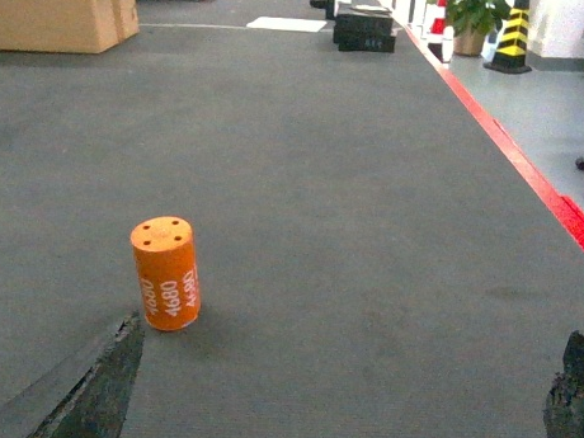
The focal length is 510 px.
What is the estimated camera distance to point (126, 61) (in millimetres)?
1112

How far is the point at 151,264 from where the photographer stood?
368mm

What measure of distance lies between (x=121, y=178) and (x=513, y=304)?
1.525ft

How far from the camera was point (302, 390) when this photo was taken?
361 mm

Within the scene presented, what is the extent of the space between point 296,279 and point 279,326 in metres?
0.063

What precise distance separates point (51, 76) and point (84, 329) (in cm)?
77.0

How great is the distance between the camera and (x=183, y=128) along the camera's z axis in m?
0.786

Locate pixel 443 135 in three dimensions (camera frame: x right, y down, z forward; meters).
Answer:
(0.236, -0.130, 0.796)

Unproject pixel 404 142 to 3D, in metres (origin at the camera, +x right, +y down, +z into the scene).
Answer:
(0.168, -0.114, 0.765)

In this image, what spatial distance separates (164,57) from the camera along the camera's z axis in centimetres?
115.4

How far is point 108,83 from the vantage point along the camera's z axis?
38.52 inches

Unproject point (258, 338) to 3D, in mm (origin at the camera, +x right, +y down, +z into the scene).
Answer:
(-26, 94, 402)

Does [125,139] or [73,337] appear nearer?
[73,337]

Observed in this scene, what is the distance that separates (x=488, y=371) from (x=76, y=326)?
0.320 m

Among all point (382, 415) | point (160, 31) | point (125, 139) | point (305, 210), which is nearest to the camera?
point (382, 415)

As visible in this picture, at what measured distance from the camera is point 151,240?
37.1 centimetres

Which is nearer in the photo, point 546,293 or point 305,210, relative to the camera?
point 546,293

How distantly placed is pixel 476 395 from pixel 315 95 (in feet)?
2.239

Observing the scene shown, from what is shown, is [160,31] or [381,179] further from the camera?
[160,31]

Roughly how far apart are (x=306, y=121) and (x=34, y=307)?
524mm

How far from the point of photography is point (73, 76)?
3.303ft

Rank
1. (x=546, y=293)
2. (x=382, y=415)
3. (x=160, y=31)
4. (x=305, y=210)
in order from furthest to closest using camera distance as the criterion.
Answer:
(x=160, y=31) → (x=305, y=210) → (x=546, y=293) → (x=382, y=415)

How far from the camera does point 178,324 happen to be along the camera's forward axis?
403mm
